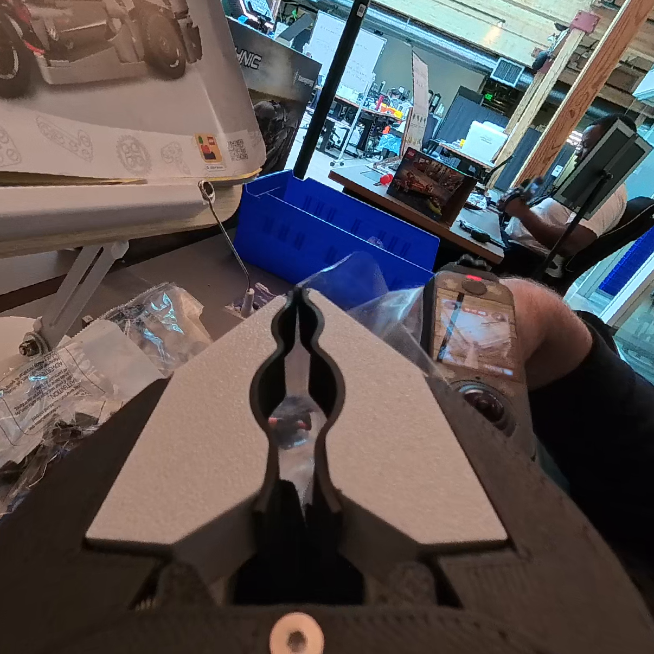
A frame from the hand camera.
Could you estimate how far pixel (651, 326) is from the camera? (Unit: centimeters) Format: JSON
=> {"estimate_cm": 409.6}
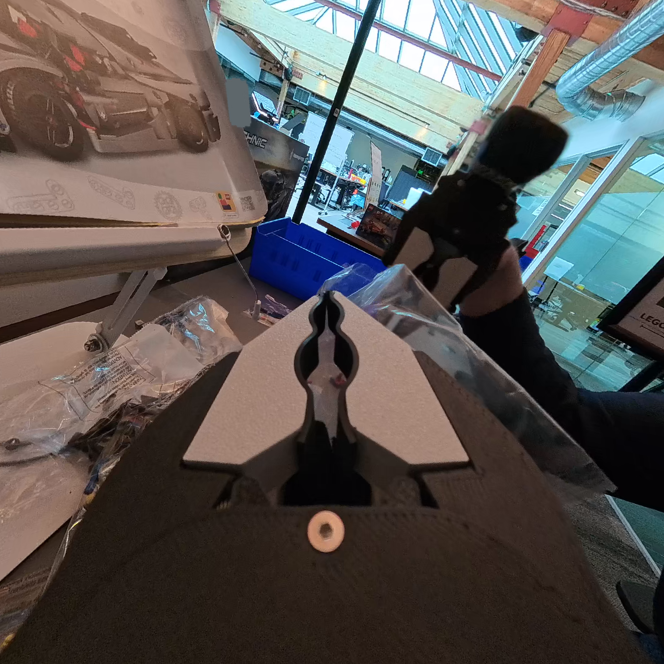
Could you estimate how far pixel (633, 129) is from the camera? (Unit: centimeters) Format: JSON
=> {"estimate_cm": 326.2}
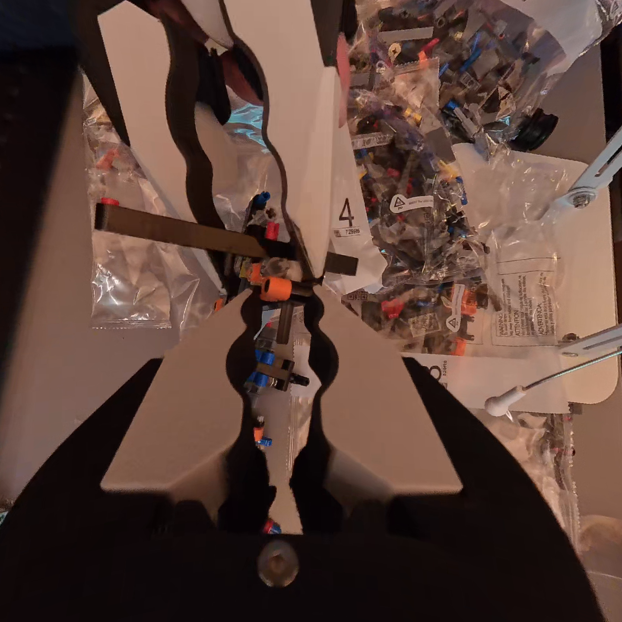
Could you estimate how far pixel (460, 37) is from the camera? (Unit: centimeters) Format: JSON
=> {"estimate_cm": 34.0}
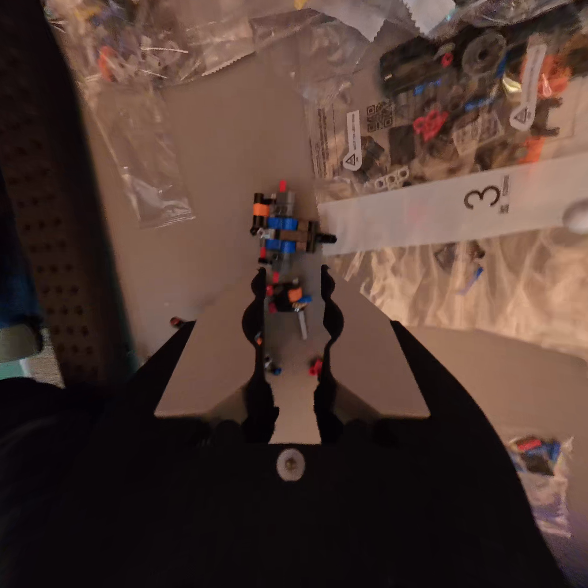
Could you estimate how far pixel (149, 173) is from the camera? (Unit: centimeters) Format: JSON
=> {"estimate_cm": 22.1}
